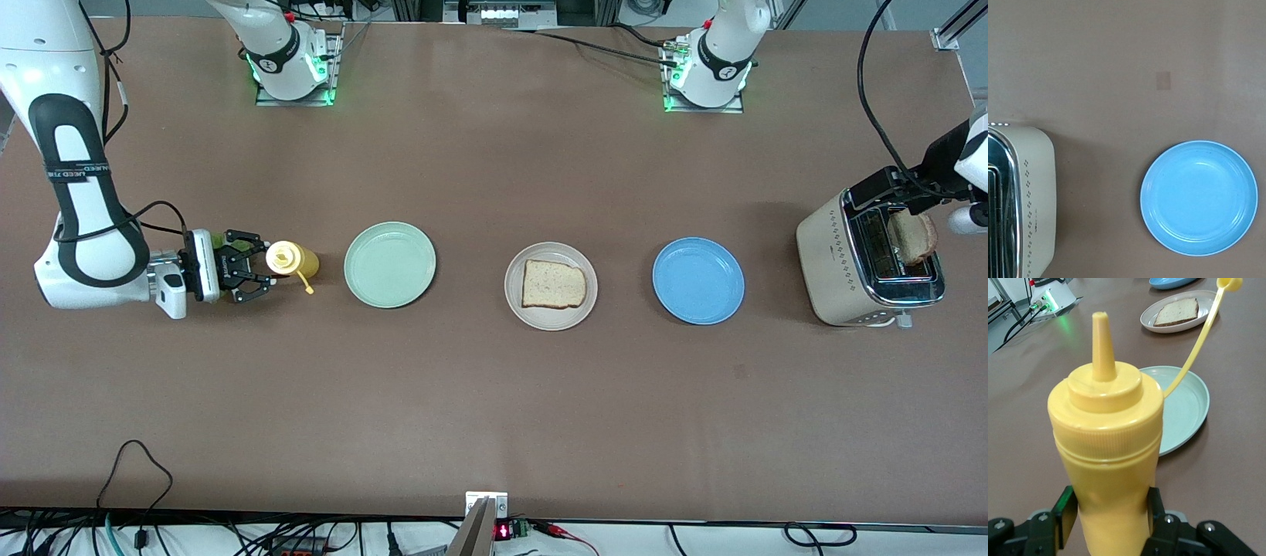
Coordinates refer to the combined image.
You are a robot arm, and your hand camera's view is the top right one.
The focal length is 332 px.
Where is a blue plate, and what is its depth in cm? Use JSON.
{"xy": [1198, 197], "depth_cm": 56.8}
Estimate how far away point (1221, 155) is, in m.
0.554
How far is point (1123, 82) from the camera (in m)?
0.547
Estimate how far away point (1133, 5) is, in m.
0.533
